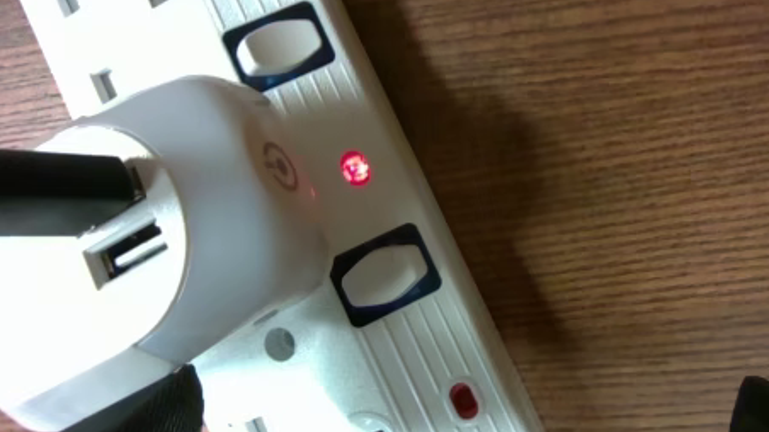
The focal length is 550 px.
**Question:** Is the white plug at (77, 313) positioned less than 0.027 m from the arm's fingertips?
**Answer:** no

